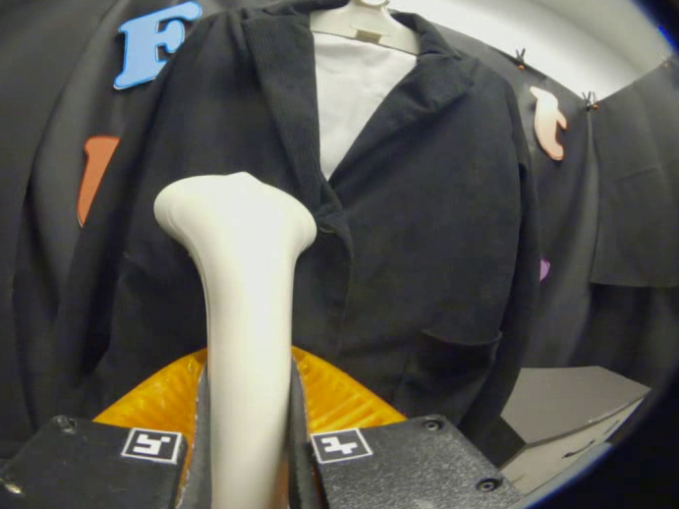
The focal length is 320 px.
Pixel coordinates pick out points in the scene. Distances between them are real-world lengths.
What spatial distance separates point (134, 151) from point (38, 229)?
606mm

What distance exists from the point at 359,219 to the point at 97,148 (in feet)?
2.369

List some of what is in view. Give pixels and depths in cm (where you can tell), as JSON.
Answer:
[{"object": "pale hanger", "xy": [365, 22]}, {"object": "white shirt", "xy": [351, 94], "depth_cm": 26.7}, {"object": "garment steamer", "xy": [248, 326], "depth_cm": 11.4}, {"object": "dark jacket", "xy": [432, 229], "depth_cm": 26.5}, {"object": "grey box", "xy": [566, 411]}]

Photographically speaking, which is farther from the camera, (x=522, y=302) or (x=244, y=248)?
(x=522, y=302)

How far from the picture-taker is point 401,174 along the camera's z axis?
26.4 centimetres

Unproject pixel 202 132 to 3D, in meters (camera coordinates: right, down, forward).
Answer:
(-0.111, -0.119, 0.235)

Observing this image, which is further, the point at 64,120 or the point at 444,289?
the point at 64,120

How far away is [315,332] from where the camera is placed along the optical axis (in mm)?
237

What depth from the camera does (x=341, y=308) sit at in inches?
9.55

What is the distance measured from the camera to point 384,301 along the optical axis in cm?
25.0

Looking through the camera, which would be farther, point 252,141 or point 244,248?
point 252,141

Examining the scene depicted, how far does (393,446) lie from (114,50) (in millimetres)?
1068

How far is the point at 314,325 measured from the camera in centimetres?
23.8

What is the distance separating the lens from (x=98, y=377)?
0.218 m

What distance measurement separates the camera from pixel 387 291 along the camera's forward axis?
0.824 feet

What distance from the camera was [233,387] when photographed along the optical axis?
0.332 ft

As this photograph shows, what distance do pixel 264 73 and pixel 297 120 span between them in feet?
0.202

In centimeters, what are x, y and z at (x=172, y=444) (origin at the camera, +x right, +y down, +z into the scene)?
(-3.7, 5.7, 6.0)
